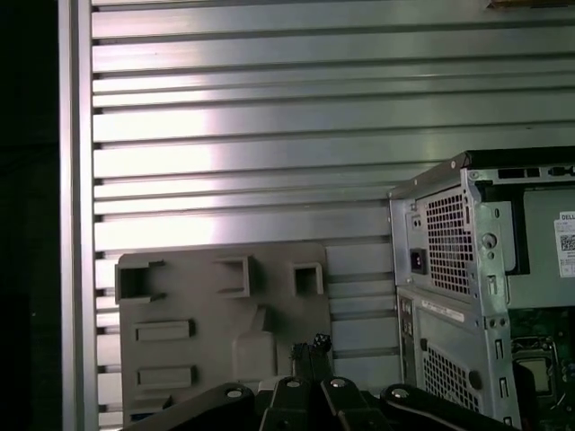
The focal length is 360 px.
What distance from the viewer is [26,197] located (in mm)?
1202

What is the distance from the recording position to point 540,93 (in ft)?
1.320

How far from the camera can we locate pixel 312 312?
1.220 ft

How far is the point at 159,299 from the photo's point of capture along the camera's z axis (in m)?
0.368

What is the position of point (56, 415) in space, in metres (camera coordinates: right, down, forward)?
(-0.757, 0.641, 1.149)

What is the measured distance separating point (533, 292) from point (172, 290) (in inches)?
12.40

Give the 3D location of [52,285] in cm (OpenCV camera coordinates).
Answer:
(-79.3, 22.5, 118.5)

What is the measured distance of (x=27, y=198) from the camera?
120.2cm

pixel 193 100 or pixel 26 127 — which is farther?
pixel 26 127

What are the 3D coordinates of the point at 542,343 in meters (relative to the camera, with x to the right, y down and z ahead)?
(0.261, 0.127, 0.360)

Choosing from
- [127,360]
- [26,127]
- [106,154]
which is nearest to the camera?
[127,360]

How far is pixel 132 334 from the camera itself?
357mm

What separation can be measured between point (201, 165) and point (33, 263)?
1129mm

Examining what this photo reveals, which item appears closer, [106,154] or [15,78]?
[106,154]

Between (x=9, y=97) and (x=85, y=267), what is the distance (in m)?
1.220

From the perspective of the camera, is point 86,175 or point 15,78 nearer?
point 86,175

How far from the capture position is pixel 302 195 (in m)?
0.387

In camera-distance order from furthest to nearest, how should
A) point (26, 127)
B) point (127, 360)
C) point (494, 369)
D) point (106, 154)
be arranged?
point (26, 127) → point (106, 154) → point (127, 360) → point (494, 369)

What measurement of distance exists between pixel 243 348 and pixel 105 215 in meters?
0.245

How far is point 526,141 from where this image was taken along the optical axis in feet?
1.306

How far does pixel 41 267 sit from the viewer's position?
1.190 m

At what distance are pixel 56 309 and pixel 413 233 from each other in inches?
49.47

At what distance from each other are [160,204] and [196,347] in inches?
6.16
